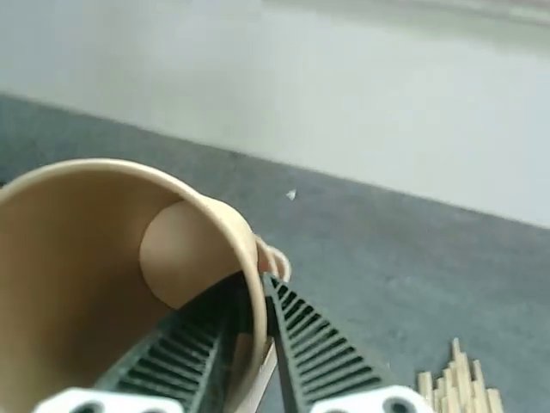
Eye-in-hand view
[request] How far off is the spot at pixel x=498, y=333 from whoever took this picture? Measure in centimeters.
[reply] Estimated at 38.4 cm.
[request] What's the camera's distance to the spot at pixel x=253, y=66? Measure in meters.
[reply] Estimated at 0.465 m.
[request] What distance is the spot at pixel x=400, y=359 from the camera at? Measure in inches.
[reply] Close to 14.6 in.
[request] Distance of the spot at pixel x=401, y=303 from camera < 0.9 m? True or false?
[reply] true
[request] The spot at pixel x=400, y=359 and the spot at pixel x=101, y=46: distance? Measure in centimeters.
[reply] 51.2 cm
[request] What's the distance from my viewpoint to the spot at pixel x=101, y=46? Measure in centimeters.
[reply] Approximately 50.2 cm.
